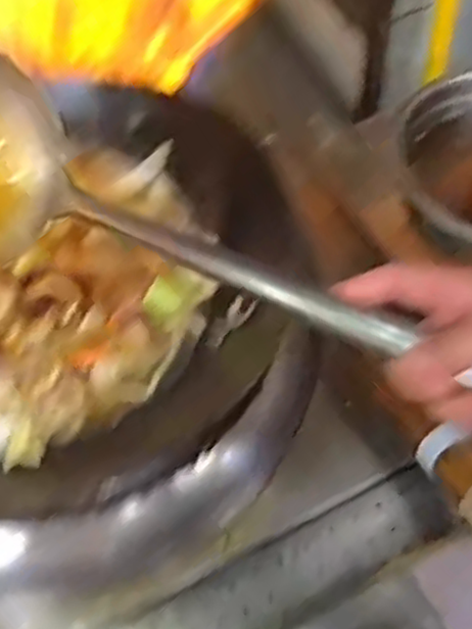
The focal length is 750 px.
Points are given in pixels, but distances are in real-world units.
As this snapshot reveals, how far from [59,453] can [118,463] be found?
4.6cm

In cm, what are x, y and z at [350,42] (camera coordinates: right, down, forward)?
(12.2, -27.8, 80.1)

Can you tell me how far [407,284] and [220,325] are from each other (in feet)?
0.765

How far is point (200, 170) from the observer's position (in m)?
0.668

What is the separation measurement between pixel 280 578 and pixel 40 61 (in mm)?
485

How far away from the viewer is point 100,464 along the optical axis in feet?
1.997

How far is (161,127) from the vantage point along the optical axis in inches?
26.13

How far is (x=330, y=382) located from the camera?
0.653 m

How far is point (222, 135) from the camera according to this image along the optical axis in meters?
0.651

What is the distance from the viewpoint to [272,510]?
707 mm

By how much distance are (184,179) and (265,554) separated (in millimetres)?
334

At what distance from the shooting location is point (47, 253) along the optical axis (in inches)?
25.03

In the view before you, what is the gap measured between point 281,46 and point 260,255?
31.8 centimetres

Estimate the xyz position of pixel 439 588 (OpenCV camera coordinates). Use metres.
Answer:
(0.155, 0.210, 0.537)

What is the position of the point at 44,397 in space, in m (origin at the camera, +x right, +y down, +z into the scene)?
(-0.146, 0.067, 0.588)

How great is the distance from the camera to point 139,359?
592mm

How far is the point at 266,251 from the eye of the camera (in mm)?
672
